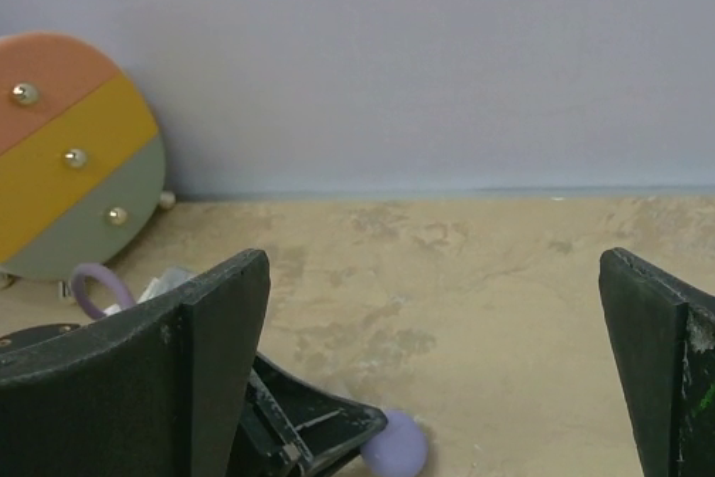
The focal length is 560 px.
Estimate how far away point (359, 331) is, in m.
0.49
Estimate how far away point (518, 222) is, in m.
0.56
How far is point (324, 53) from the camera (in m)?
0.57
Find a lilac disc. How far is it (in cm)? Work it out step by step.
Position in the image: (395, 456)
Endpoints: (380, 475), (415, 422)
Span in pixels = sqrt((415 - 380)**2 + (475 - 422)**2) = 64 px
Physical span ~ 4.1 cm
Depth = focal length * physical span / span in pixels = 560 * 4.1 / 64 = 35.9 cm
